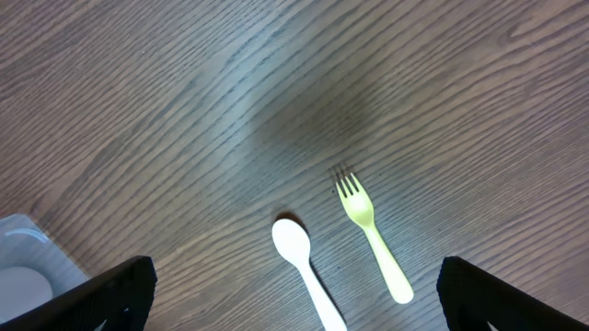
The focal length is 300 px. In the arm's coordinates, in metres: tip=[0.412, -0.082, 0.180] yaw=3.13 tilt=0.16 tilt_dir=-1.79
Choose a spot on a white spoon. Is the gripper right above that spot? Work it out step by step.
White spoon: pixel (289, 234)
Spot straight below the gripper: (286, 148)
Offset right in the picture ≈ 0.003 m
Offset up in the picture ≈ -0.086 m
Picture right, in the arm's axes = (cos(yaw), sin(yaw)) = (cos(3.13), sin(3.13)) = (-1.000, 0.012)
Picture up, in the arm's axes = (-sin(yaw), cos(yaw)) = (-0.012, -1.000)
Move = offset right × picture right + offset up × picture up = 0.003 × (-1.000, 0.012) + (-0.086) × (-0.012, -1.000) = (-0.002, 0.086) m
New position = tip + move = (0.412, -0.082) + (-0.002, 0.086) = (0.410, 0.004) m
Distance to move = √((-0.002)² + 0.086²) = 0.086 m
Lined up (within 0.02 m)? 0.086 ≥ 0.02, so no
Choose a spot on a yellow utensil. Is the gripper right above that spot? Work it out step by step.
Yellow utensil: pixel (356, 202)
Spot straight below the gripper: (286, 148)
Offset right in the picture ≈ 0.066 m
Offset up in the picture ≈ -0.051 m
Picture right, in the arm's axes = (cos(yaw), sin(yaw)) = (cos(3.13), sin(3.13)) = (-1.000, 0.012)
Picture up, in the arm's axes = (-sin(yaw), cos(yaw)) = (-0.012, -1.000)
Move = offset right × picture right + offset up × picture up = 0.066 × (-1.000, 0.012) + (-0.051) × (-0.012, -1.000) = (-0.065, 0.052) m
New position = tip + move = (0.412, -0.082) + (-0.065, 0.052) = (0.347, -0.030) m
Distance to move = √((-0.065)² + 0.052²) = 0.083 m
Lined up (within 0.02 m)? 0.083 ≥ 0.02, so no
